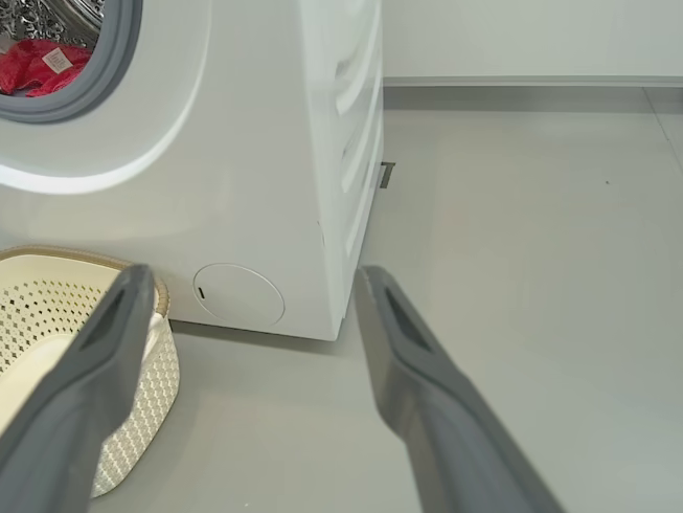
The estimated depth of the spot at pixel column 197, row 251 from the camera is 52.5 centimeters.
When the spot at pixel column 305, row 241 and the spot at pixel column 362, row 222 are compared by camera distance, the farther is the spot at pixel column 362, row 222.
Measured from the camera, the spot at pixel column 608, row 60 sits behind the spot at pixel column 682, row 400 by 34.5 centimeters.
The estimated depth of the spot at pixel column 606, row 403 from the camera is 52.7 centimeters.
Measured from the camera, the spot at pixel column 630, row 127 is 95.1 centimeters away.
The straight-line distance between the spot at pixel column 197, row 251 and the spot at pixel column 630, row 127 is 77.8 centimeters.
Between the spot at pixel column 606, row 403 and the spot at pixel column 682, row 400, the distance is 6.6 centimeters.
